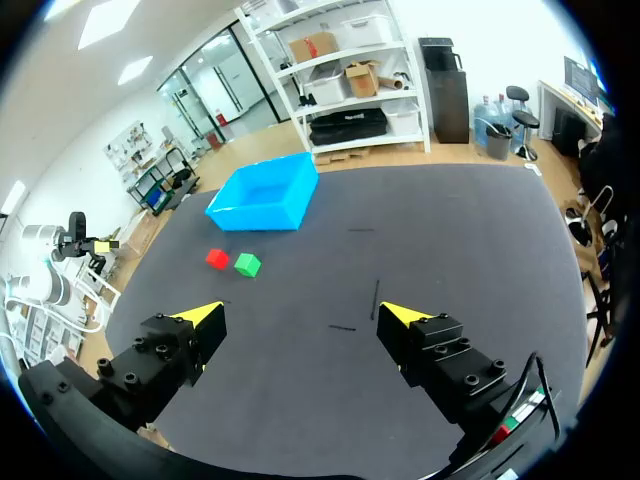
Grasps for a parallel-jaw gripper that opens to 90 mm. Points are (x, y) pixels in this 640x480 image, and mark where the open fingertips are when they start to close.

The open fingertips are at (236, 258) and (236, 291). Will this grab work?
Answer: No

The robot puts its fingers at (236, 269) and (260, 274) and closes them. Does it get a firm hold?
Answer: Yes

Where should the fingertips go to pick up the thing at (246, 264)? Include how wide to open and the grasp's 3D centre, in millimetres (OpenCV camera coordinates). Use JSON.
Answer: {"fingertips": [[246, 282], [256, 253]], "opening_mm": 61, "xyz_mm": [-104, 63, 372]}

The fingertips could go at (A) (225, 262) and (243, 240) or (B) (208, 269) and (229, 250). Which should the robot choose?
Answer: B

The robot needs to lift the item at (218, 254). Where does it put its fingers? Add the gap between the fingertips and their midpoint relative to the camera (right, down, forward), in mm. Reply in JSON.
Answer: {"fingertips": [[208, 276], [231, 246]], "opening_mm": 82, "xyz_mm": [-188, 59, 418]}

